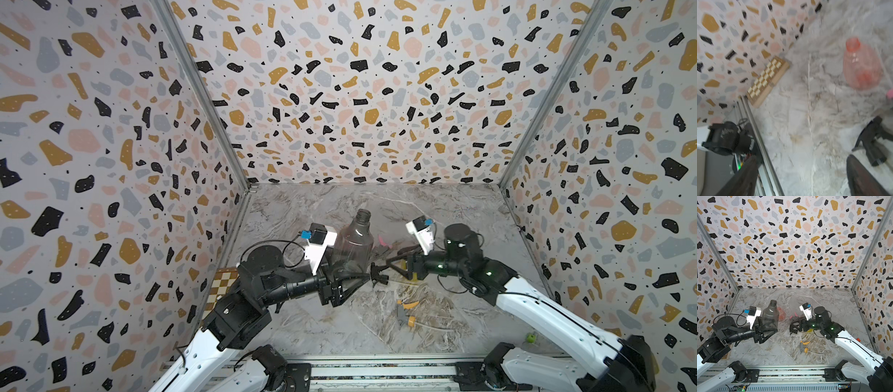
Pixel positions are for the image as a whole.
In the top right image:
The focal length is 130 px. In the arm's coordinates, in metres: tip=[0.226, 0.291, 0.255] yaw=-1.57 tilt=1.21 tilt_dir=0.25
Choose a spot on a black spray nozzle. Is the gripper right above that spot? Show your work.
Black spray nozzle: at (872, 145)
Going straight down, the gripper lands at: (868, 185)
Error right in the picture ≈ 0.030 m
Error up in the picture ≈ 0.062 m
Picture right, in the arm's axes = (cos(yaw), sin(yaw)) = (cos(-1.57), sin(-1.57)) = (0.001, -1.000)
Picture up, in the arm's axes = (-sin(yaw), cos(yaw)) = (1.000, 0.001)
Move = error right * picture right + error up * picture up = 0.030 * (0.001, -1.000) + 0.062 * (1.000, 0.001) = (0.062, -0.030) m
New position = tip + move = (0.226, 0.291) + (0.062, -0.030) = (0.288, 0.261) m
Distance to move = sqrt(0.062^2 + (-0.030)^2) = 0.069 m
Lined up (within 0.02 m)? 0.069 >= 0.02, so no
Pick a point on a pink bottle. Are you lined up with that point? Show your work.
Pink bottle: at (861, 65)
Going straight down, the gripper lands at: (868, 185)
Error right in the picture ≈ 0.063 m, after correcting for the viewing angle (in raw pixels, the point is left of the landing spot)
Error up in the picture ≈ 0.203 m
Picture right, in the arm's axes = (cos(yaw), sin(yaw)) = (cos(-1.57), sin(-1.57)) = (0.001, -1.000)
Picture up, in the arm's axes = (-sin(yaw), cos(yaw)) = (1.000, 0.001)
Move = error right * picture right + error up * picture up = 0.063 * (0.001, -1.000) + 0.203 * (1.000, 0.001) = (0.203, -0.063) m
New position = tip + move = (0.226, 0.291) + (0.203, -0.063) = (0.429, 0.228) m
Distance to move = sqrt(0.203^2 + (-0.063)^2) = 0.213 m
Lined up (within 0.02 m)? 0.213 >= 0.02, so no
